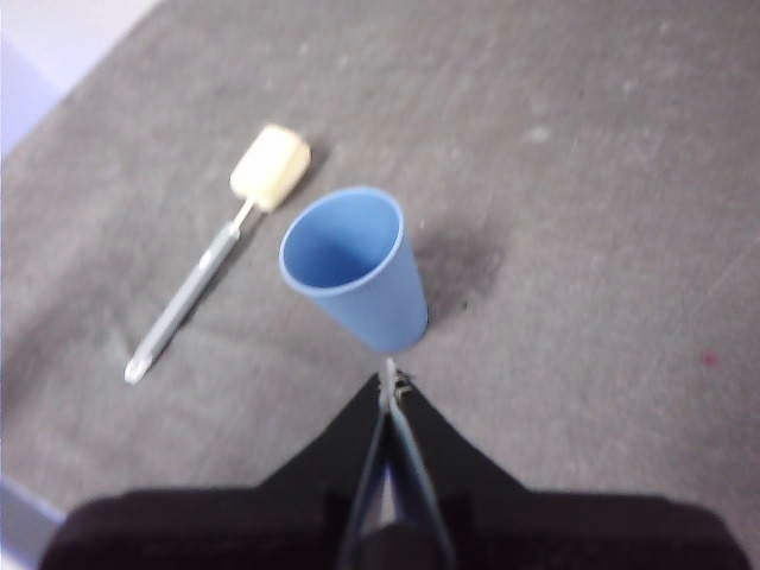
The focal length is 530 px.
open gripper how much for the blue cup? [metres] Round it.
0.08 m.

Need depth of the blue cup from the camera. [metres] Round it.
0.39 m.

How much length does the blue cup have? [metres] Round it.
0.11 m.

